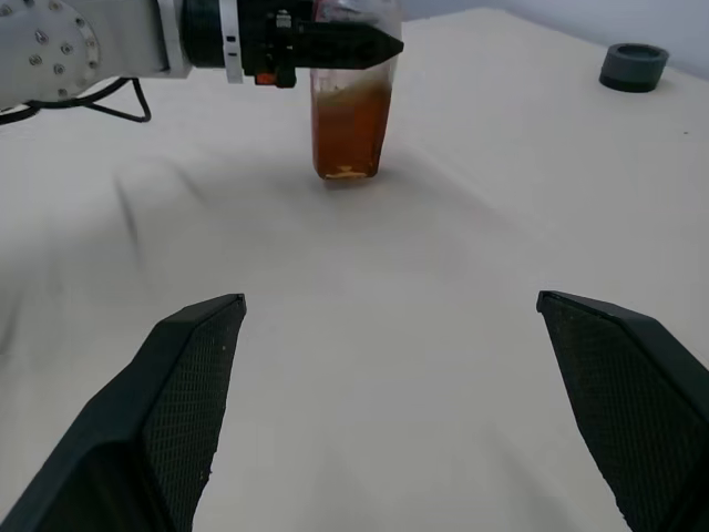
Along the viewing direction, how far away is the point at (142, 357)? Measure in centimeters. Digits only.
6.9
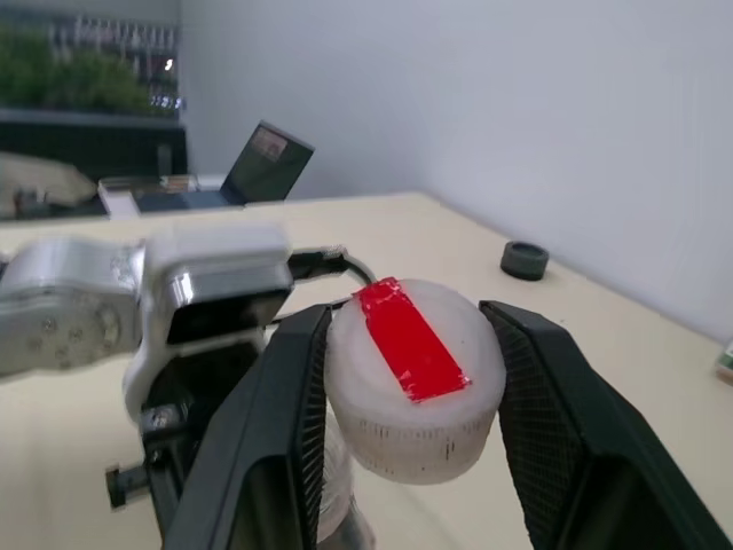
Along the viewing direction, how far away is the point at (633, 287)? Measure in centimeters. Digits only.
61.1
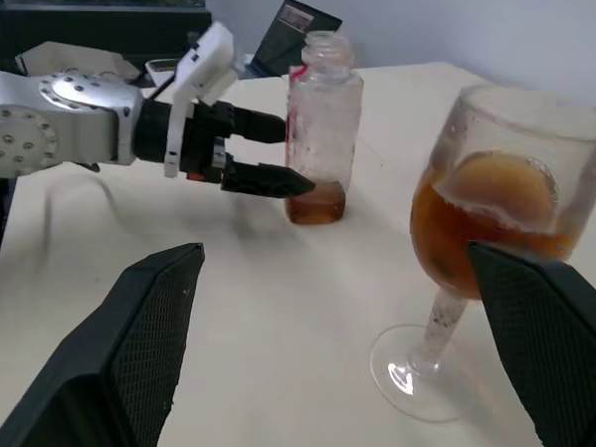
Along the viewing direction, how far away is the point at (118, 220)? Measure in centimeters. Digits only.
34.6
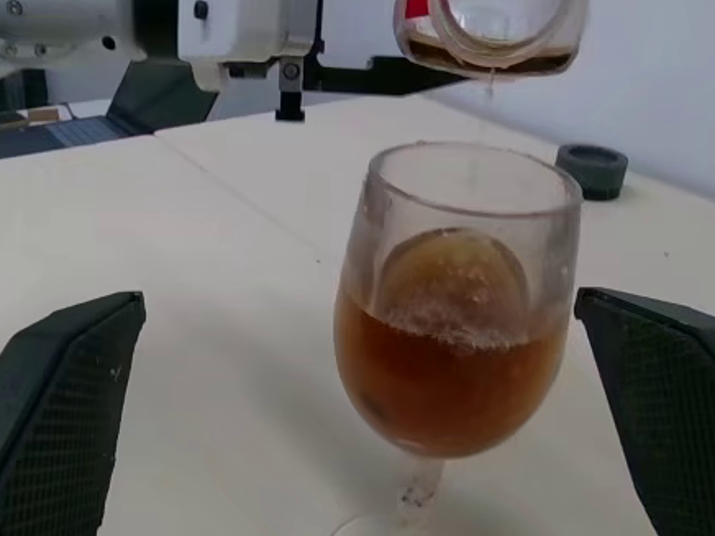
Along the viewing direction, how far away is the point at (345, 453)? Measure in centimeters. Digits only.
31.6
